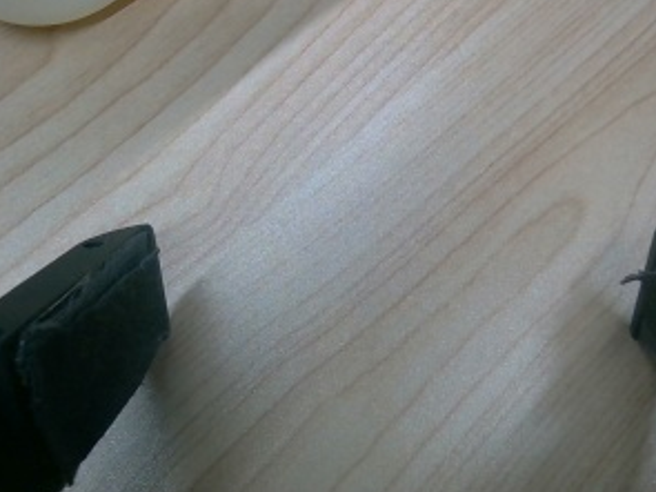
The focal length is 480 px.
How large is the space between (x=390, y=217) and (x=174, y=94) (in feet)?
0.204

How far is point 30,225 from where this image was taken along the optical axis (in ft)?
0.360

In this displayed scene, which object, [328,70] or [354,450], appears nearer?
[354,450]

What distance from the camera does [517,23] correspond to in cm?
12.5

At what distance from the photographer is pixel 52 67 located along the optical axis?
0.127 m

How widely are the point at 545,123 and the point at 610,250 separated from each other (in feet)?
0.112

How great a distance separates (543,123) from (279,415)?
8.9cm

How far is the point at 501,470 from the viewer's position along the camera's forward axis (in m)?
0.084

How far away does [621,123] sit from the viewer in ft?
0.363

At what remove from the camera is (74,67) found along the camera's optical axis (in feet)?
0.416

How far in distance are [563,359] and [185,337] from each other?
7.4cm

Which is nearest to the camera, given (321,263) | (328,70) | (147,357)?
(147,357)

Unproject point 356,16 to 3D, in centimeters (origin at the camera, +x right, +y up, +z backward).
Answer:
(0.8, 6.1, -12.9)

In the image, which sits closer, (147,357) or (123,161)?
(147,357)

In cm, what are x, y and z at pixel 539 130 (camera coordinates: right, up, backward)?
(5.0, 2.7, -11.1)

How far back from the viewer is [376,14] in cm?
12.9

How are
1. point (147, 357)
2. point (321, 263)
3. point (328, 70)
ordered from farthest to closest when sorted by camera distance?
point (328, 70) → point (321, 263) → point (147, 357)

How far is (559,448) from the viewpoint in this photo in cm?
8.4

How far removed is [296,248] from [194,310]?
24 mm

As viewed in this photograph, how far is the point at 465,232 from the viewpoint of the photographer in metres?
0.102

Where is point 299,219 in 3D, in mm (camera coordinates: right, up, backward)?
(-6, 6, -106)

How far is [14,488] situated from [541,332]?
8.7cm

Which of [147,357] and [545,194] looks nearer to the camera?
[147,357]
